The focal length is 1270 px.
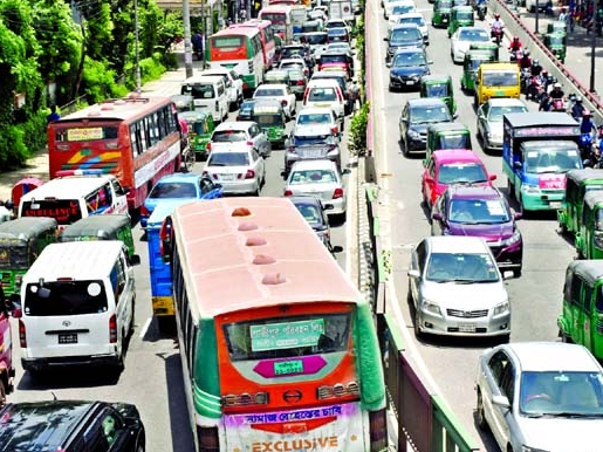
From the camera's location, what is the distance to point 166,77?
7628cm

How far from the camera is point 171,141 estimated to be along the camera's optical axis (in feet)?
136

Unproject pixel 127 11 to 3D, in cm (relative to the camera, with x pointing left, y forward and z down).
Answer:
(885, 6401, -1090)

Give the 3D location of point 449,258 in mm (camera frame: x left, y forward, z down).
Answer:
(-2695, 23265, 589)

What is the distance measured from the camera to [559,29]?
219ft

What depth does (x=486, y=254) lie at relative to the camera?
76.5 ft

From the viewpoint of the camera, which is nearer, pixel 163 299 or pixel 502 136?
pixel 163 299

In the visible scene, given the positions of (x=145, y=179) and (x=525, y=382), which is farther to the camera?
(x=145, y=179)

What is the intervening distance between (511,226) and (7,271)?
10.7m

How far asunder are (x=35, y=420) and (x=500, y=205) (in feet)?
52.4

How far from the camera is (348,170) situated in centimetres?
4253

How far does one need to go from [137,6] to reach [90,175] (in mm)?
30285

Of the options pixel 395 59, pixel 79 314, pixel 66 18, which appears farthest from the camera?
pixel 395 59

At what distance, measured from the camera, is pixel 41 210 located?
2937cm

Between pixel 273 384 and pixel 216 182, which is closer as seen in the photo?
pixel 273 384

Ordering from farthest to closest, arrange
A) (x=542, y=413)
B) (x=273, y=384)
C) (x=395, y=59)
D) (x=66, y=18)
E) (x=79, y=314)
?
(x=395, y=59)
(x=66, y=18)
(x=79, y=314)
(x=542, y=413)
(x=273, y=384)

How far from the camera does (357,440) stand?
1345cm

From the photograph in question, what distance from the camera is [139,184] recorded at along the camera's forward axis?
1434 inches

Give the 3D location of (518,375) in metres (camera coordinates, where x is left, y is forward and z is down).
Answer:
(-2.76, 16.26, 1.90)

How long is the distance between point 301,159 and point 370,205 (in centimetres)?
978

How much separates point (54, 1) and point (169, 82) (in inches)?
1034

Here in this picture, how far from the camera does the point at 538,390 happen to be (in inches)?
631

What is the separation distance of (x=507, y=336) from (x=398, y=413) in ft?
22.1
